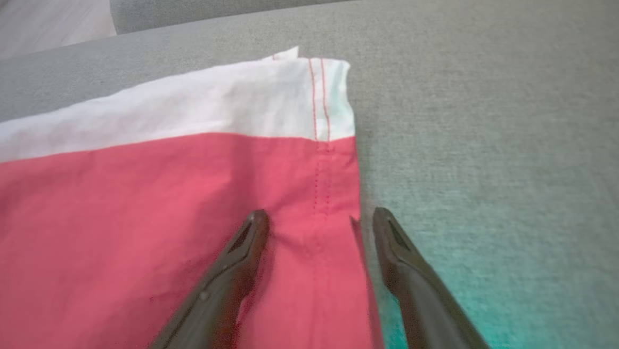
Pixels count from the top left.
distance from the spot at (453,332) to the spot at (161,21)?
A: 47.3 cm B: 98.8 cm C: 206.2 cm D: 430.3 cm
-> A
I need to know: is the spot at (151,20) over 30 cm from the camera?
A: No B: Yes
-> B
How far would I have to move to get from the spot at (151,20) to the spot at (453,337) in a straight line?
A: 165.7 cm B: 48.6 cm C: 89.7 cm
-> B
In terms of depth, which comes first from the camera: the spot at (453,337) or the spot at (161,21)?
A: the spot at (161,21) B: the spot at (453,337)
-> B
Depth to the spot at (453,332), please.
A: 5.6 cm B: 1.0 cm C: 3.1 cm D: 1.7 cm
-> A
